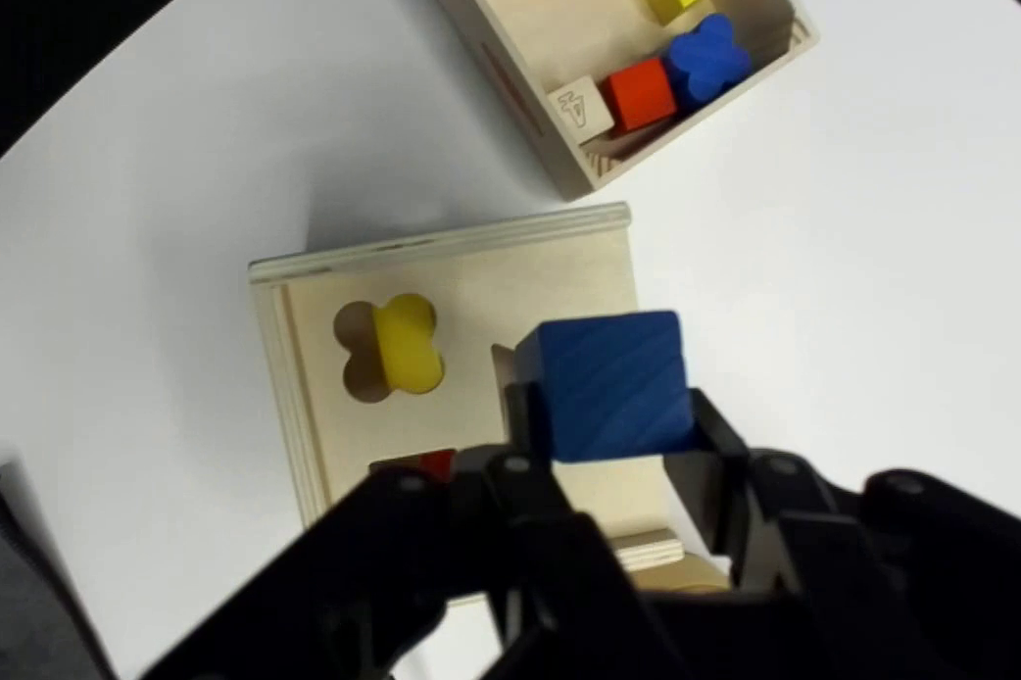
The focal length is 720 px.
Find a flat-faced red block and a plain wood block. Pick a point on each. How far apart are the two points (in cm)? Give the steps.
Flat-faced red block: pixel (637, 92), depth ≈ 36.4 cm
Plain wood block: pixel (576, 100), depth ≈ 36.2 cm
Gap across the image ≈ 3.1 cm
Depth gap = 36.4 - 36.2 = 0.2 cm
Total distance = sqrt(gap across the image^2 + depth gap^2) = sqrt(3.1^2 + 0.2^2) = 3.1 cm
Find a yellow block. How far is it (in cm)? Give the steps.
Position in the image: (407, 317)
Opposite edges: (400, 295), (416, 393)
Apparent span = sqrt((416 - 400)^2 + (393 - 295)^2) = 99 px
Physical span ≈ 3.7 cm
Distance from the camera = focal length * physical span / apparent span = 720 * 3.7 / 99 = 26.9 cm
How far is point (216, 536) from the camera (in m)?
0.400
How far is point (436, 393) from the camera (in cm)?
27.0
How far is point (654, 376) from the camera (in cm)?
15.2
